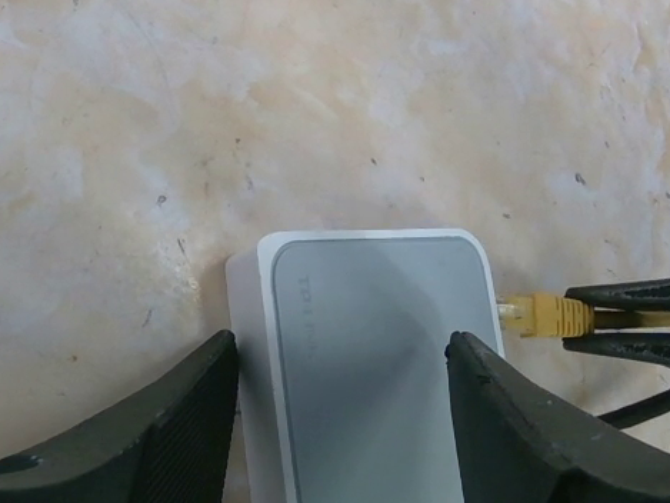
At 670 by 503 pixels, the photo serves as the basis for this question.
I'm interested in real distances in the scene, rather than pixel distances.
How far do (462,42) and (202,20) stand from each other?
0.311 feet

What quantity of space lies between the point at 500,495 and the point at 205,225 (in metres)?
0.096

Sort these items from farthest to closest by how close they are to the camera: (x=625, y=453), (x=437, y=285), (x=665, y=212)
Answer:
(x=665, y=212) > (x=437, y=285) > (x=625, y=453)

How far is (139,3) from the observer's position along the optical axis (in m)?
0.162

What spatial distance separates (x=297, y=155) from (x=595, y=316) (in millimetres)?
101

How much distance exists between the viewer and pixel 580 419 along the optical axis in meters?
0.091

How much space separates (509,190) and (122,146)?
5.07 inches

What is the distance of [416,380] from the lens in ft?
0.489

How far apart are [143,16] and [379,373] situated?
10.9 centimetres

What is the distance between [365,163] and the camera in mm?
187

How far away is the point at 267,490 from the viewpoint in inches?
5.37

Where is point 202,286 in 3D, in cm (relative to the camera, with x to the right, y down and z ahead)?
(-3.3, 0.9, 15.4)

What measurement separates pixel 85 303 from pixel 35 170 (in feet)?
0.106

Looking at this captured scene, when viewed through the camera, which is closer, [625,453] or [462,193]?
[625,453]

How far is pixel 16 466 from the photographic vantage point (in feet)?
0.242

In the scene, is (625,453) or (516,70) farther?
(516,70)

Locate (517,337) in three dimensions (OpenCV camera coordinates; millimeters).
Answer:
(60, 29, 202)

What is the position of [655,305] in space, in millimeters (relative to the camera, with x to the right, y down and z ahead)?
(88, 15, 168)

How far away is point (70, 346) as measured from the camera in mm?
137

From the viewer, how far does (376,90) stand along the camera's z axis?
0.194m

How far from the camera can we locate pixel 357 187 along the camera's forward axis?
0.601ft

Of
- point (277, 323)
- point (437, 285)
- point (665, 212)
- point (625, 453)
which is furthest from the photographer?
point (665, 212)

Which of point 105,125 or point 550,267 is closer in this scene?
point 105,125
